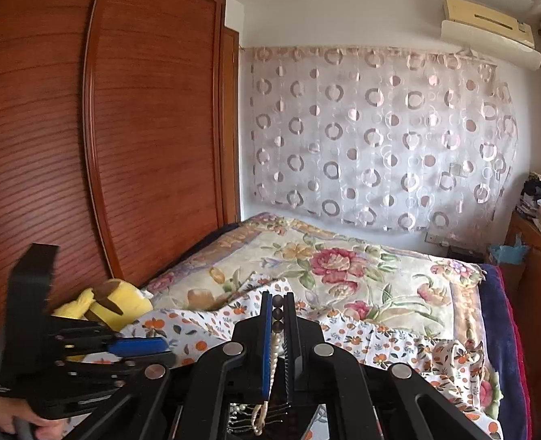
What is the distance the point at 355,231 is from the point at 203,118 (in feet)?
4.956

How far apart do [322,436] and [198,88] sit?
1.312 meters

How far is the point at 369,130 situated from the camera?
5.654 feet

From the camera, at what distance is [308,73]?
1786 mm

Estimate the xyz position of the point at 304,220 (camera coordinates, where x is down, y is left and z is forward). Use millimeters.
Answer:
(3, -302, 2240)

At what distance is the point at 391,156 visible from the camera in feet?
5.605

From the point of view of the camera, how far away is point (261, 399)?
6.4 cm

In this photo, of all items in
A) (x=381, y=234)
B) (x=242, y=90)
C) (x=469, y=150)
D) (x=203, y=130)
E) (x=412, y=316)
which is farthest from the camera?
(x=242, y=90)

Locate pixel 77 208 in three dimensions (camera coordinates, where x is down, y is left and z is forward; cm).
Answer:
(-5.6, 68.4, 68.9)

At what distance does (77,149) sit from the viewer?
2.132ft

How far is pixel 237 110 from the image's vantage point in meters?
2.169

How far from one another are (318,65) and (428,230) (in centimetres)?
160.4

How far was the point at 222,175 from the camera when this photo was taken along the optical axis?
136.7cm

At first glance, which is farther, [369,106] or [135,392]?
[369,106]

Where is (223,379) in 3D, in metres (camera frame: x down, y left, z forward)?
(0.047, 0.015, 0.062)

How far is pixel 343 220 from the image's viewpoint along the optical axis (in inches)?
81.25

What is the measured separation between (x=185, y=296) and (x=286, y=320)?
2.617 ft

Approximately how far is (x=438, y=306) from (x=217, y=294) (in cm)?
85.8

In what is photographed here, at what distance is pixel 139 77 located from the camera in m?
0.764

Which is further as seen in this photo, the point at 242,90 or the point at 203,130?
the point at 242,90

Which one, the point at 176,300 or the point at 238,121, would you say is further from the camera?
the point at 238,121

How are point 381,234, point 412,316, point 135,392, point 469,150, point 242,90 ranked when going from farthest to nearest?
point 242,90 > point 381,234 > point 469,150 > point 412,316 > point 135,392

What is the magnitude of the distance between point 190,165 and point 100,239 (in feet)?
1.795
